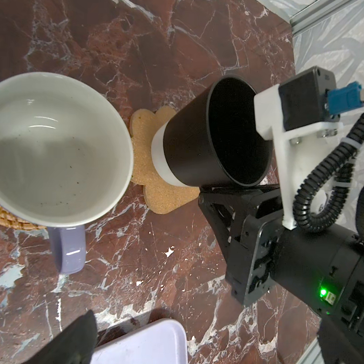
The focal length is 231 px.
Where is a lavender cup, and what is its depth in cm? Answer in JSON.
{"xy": [49, 148], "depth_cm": 20.9}
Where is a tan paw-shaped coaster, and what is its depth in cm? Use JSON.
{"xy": [163, 199], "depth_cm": 28.9}
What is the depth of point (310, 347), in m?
0.546
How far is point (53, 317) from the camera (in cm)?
21.3
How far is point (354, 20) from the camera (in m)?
0.515
